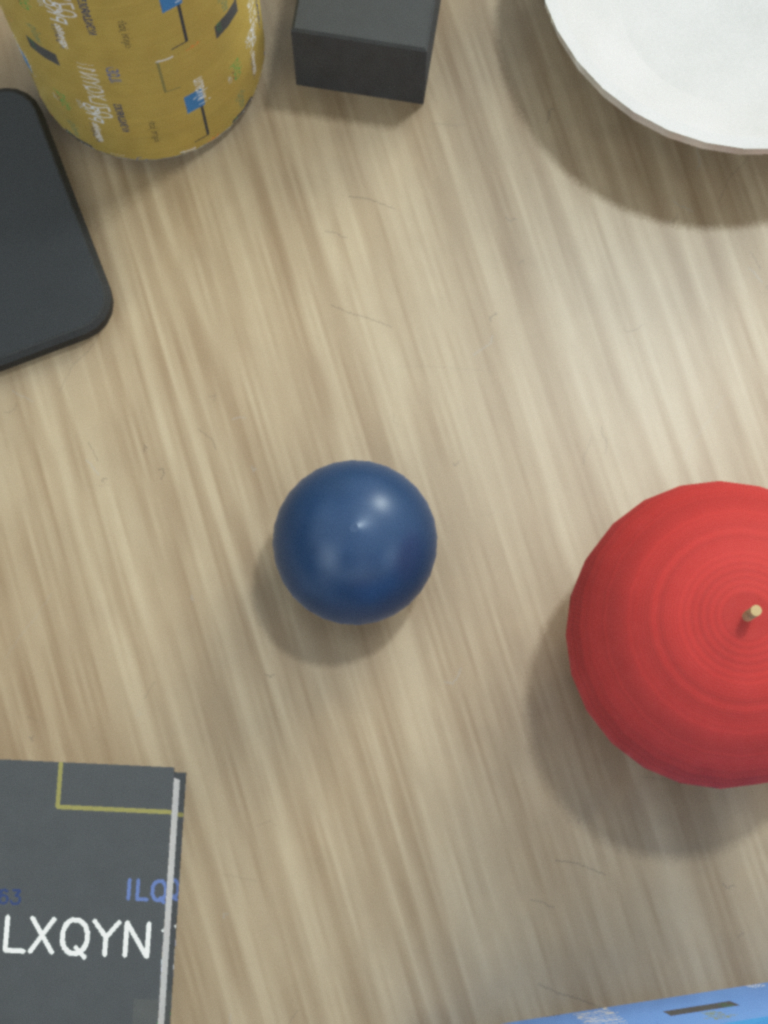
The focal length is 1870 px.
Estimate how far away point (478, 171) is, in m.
0.528
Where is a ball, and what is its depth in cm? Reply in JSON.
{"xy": [354, 542], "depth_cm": 46.5}
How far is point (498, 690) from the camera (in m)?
0.502
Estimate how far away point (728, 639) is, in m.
0.434
